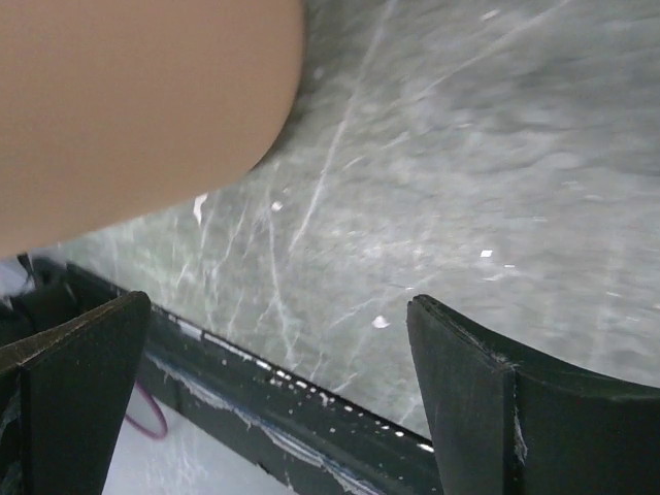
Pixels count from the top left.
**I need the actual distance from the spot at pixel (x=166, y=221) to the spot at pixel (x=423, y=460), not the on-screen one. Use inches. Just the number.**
11.2

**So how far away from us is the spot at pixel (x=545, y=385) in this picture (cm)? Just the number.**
7.4

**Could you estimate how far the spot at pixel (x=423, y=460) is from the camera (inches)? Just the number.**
12.0

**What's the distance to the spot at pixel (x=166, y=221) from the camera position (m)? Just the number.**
0.396

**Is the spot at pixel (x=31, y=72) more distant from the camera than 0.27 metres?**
No.

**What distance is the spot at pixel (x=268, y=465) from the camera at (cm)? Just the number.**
40.4

